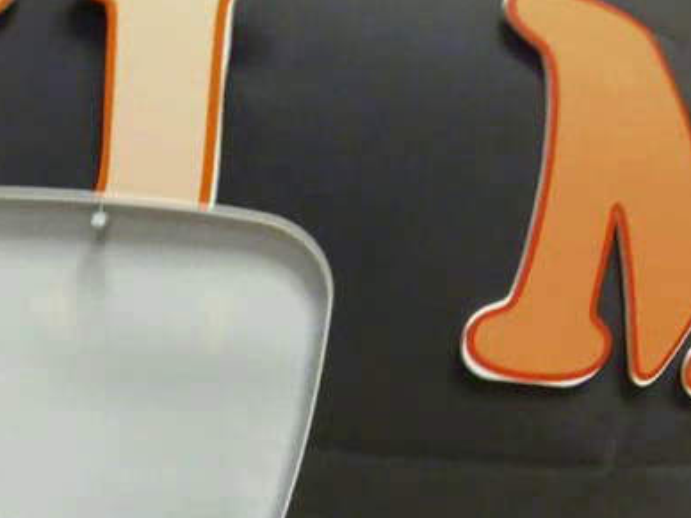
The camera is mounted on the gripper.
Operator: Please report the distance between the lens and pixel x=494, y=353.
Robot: It's 369 millimeters away.
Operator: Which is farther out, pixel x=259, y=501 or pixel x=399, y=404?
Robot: It would be pixel x=399, y=404.
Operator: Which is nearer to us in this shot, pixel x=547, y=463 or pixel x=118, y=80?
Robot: pixel x=118, y=80
